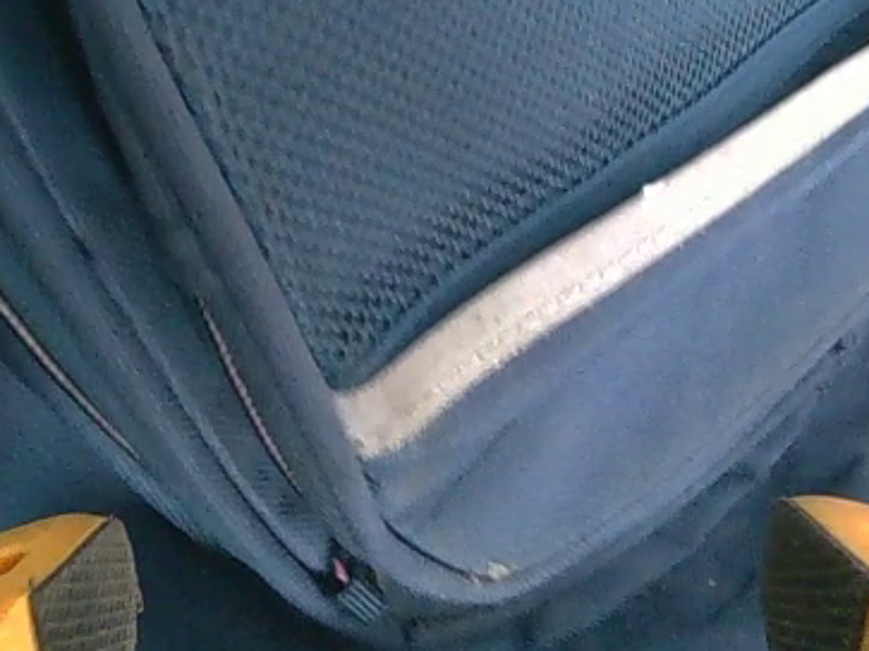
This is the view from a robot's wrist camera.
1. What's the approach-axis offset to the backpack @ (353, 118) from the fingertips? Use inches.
0.7
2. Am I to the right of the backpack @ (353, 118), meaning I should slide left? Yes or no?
Yes
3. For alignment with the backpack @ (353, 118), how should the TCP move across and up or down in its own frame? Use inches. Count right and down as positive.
[-0.4, -1.6]
